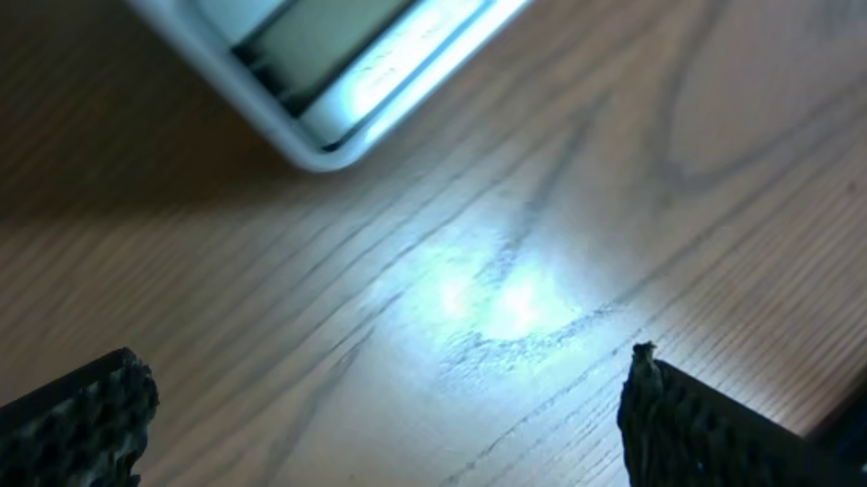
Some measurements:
The left/right gap between the gripper fingers and the scale at (324, 20) measures 1.8 centimeters left.
The remaining forward travel before the fingers are even with the scale at (324, 20) is 7.4 centimeters.
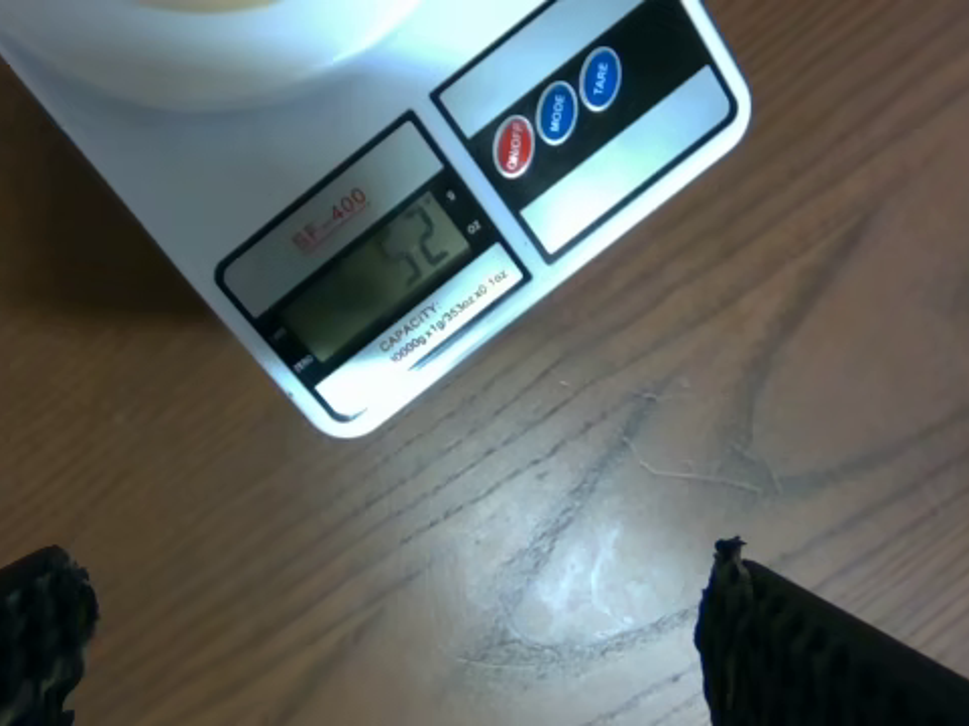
The left/right gap between the gripper fingers and the scale at (390, 190) measures 0.2 centimeters left.
The remaining forward travel before the fingers are even with the scale at (390, 190) is 10.5 centimeters.
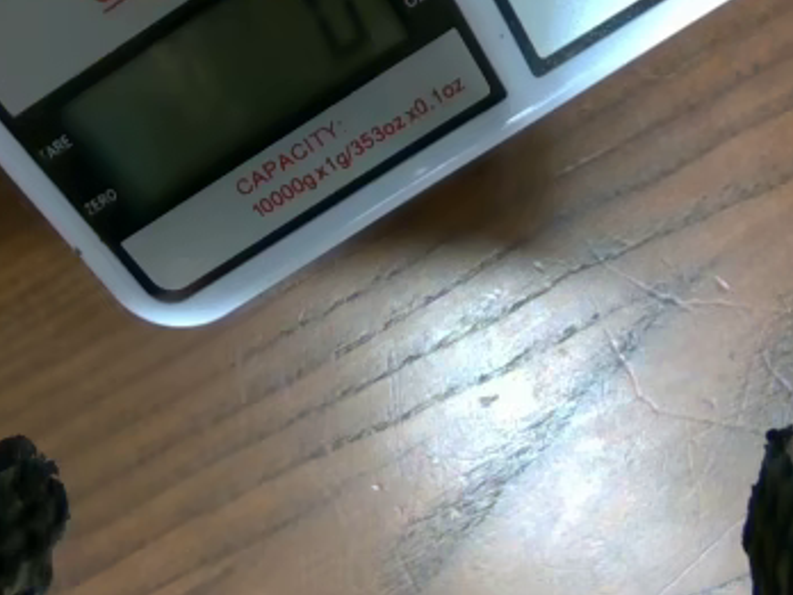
The left/right gap between the gripper fingers and the scale at (233, 14) measures 2.6 centimeters left.
The remaining forward travel before the fingers are even with the display at (222, 85) is 4.2 centimeters.
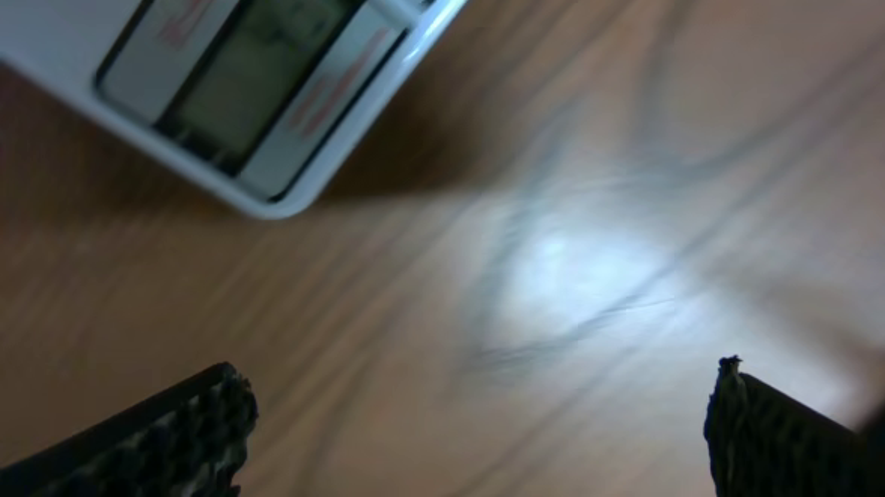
The left/right gap between the gripper fingers and the scale at (235, 57) measures 6.8 centimeters left.
The remaining forward travel before the fingers are even with the scale at (235, 57) is 7.0 centimeters.
